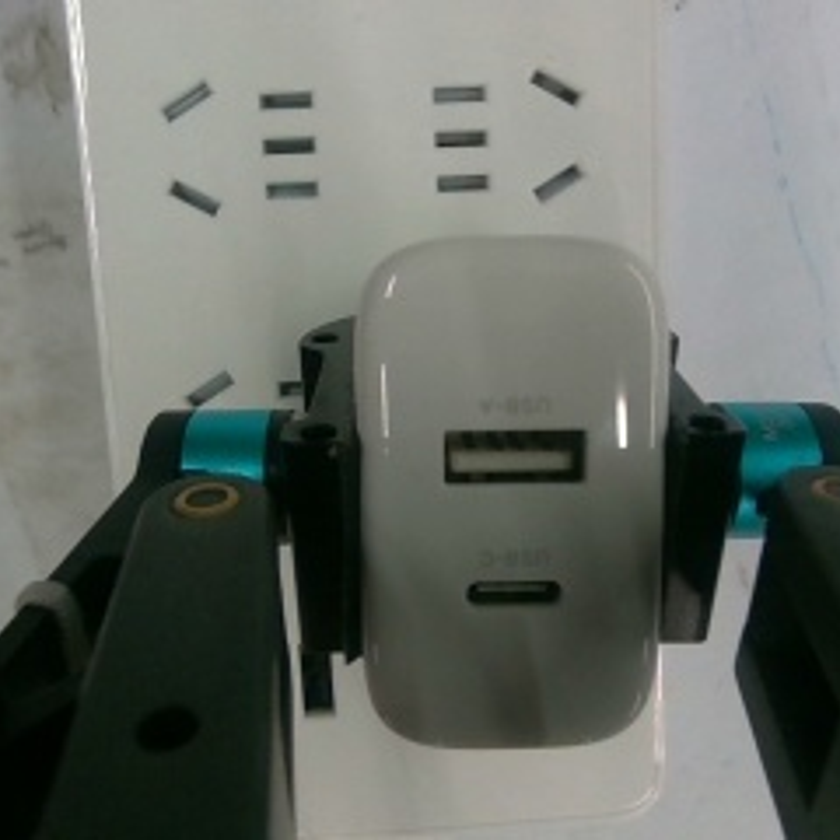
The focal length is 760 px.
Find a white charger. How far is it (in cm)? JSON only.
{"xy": [509, 362], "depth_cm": 8.4}
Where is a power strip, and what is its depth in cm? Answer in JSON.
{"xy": [313, 131], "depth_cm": 10.9}
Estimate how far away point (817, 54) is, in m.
0.137
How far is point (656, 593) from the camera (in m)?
0.089
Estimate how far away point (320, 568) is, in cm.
8.8
